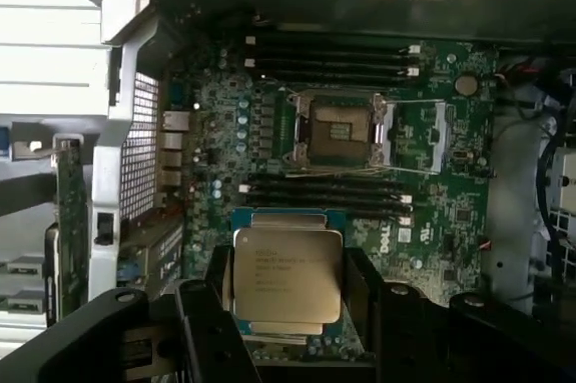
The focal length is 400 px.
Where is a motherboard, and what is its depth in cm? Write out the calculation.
Position in the image: (368, 128)
Opposite edges: (163, 154), (490, 175)
Size in pixels = √((490 - 163)² + (175 - 154)²) = 328 px
True size ≈ 30.3 cm
Depth = focal length × true size / size in pixels = 400 × 30.3 / 328 = 37.0 cm
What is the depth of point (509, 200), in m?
0.376
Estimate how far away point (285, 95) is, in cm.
37.5
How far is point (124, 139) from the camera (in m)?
0.235
